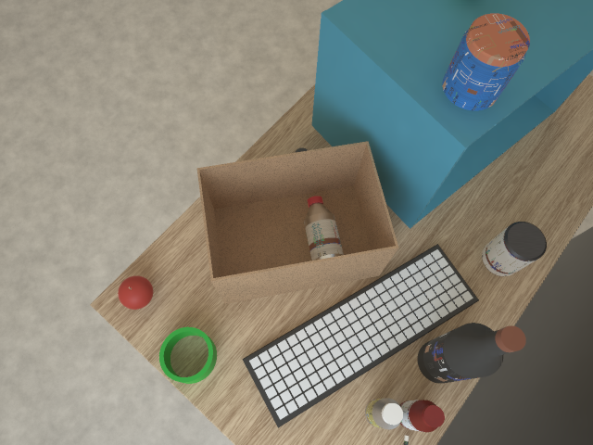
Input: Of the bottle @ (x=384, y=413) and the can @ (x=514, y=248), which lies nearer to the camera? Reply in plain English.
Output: The bottle is the nearer one.
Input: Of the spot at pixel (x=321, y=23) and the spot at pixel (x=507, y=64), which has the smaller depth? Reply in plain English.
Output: The spot at pixel (x=507, y=64).
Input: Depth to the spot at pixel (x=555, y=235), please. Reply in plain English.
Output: Roughly 93.5cm from the viewpoint.
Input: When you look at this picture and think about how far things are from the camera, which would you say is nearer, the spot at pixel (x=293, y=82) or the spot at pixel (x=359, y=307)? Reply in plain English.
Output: I'd say the spot at pixel (x=359, y=307).
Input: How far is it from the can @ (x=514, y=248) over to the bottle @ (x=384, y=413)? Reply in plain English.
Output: Close to 36.4cm.
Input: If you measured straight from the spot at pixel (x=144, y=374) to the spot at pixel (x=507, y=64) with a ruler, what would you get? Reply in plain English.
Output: Around 142.6cm, point to point.
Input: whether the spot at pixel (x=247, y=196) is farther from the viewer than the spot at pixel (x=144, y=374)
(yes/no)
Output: no
